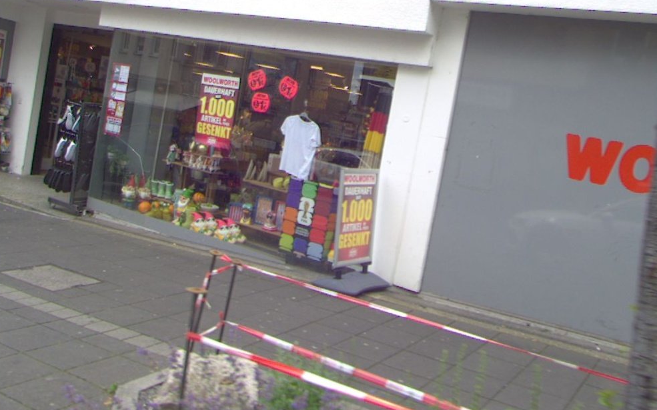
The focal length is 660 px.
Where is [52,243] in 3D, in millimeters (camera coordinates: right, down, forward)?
(-3039, 398, 7320)

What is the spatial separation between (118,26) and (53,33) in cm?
326

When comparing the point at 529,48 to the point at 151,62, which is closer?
the point at 529,48

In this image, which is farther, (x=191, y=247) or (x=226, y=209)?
(x=226, y=209)

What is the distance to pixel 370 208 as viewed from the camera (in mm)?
6707

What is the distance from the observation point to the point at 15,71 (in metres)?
11.5

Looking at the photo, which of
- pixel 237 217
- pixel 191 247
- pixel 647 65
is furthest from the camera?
pixel 237 217

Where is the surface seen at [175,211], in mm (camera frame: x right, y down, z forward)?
(-2036, 67, 8775)

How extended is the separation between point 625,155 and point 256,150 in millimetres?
7121

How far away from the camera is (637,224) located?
5611mm

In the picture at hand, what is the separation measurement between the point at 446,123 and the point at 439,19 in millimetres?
1001

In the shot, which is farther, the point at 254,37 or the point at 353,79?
the point at 353,79

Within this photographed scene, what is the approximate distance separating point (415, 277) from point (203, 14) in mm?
4024

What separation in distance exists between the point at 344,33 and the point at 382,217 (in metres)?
1.93

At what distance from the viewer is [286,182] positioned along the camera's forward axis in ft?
26.8

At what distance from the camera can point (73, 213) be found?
929 centimetres

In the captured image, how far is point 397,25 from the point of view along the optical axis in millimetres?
6369

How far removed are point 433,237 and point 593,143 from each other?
68.6 inches

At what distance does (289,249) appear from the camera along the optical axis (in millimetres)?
7507

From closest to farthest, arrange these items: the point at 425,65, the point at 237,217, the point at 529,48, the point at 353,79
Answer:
the point at 529,48 → the point at 425,65 → the point at 237,217 → the point at 353,79

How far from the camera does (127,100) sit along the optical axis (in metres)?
9.03

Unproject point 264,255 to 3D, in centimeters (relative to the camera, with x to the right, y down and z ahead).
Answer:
(-75, 55, 773)

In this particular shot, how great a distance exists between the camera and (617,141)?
5676 millimetres
